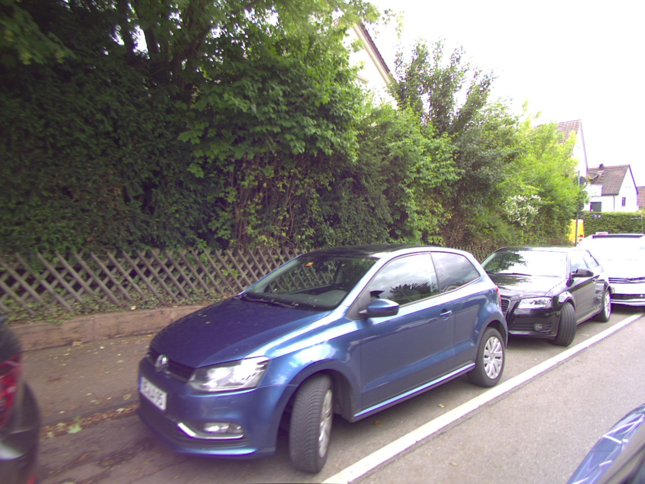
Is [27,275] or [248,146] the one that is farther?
[248,146]

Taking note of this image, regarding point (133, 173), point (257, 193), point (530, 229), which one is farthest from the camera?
point (530, 229)

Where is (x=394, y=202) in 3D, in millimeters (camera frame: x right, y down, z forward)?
(1709, -921, 9742)

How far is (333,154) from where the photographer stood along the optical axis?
7037mm

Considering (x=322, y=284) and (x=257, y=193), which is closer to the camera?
(x=322, y=284)

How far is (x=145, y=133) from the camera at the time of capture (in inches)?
223

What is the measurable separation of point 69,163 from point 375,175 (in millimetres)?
5770

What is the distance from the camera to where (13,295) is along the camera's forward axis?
173 inches

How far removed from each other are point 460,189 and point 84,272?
9832mm

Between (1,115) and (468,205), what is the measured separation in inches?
409

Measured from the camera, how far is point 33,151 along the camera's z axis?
14.2 ft

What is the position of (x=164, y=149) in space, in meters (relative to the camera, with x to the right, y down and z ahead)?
(-2.43, -1.37, 5.99)

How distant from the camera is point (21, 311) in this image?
445 centimetres

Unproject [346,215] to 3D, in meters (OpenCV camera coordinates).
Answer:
(0.48, -0.52, 8.15)

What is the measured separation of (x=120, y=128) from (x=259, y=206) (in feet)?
8.09

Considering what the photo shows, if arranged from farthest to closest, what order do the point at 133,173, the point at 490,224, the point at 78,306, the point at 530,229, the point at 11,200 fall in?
the point at 530,229, the point at 490,224, the point at 133,173, the point at 78,306, the point at 11,200

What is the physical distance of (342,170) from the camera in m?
7.81

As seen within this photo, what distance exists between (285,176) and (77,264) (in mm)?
3347

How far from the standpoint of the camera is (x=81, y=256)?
4.85m

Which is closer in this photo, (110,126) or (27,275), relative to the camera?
(27,275)

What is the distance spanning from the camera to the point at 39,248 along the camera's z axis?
456 centimetres

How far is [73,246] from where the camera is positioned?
15.6 feet

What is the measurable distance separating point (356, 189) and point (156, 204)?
433 centimetres
